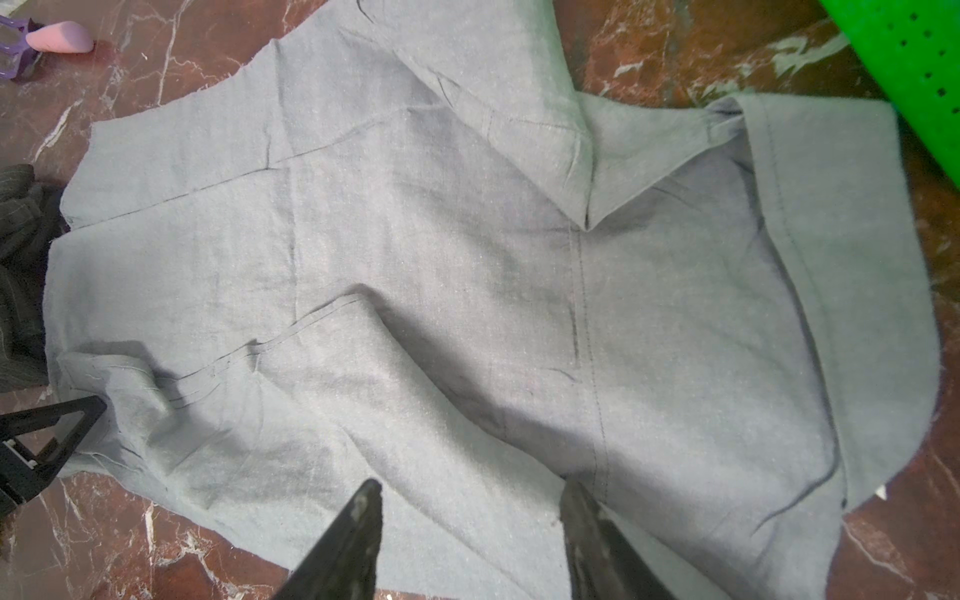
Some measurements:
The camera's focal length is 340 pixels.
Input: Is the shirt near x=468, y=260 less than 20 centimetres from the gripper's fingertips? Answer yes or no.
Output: yes
